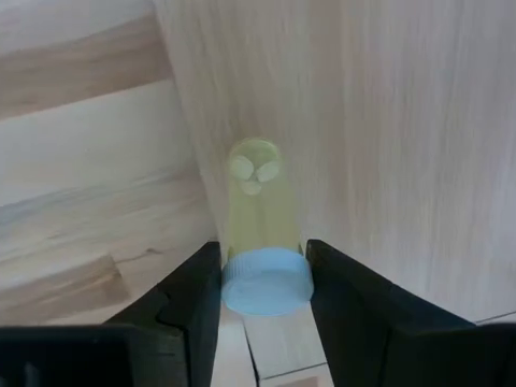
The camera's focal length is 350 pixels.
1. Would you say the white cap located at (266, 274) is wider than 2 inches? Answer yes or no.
No.
